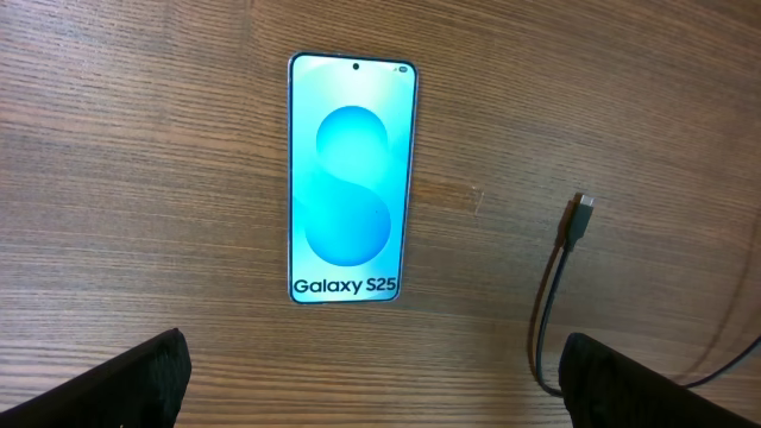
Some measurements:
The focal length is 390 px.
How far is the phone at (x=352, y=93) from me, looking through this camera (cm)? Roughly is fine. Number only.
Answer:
21
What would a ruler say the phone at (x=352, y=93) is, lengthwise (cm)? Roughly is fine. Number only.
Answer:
14
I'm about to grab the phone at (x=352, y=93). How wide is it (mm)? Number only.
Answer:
69
